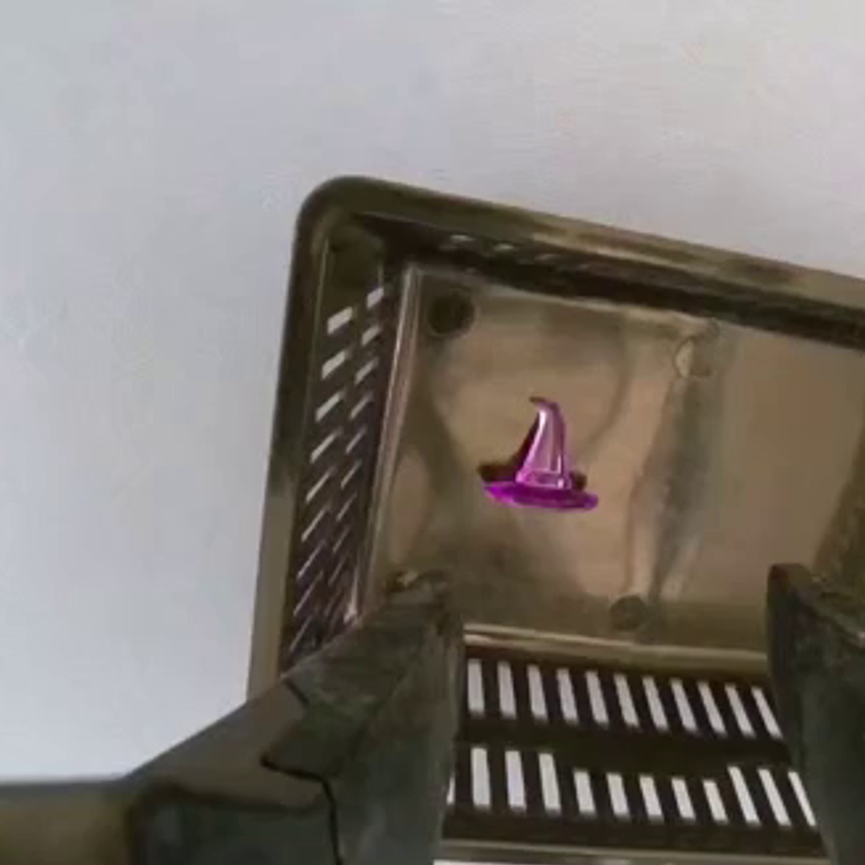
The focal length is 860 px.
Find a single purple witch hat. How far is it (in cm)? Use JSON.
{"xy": [535, 456], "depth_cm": 17.7}
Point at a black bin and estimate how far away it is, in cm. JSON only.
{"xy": [749, 503], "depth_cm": 18.9}
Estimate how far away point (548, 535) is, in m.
0.19
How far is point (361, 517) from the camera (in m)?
0.17
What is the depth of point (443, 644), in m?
0.09
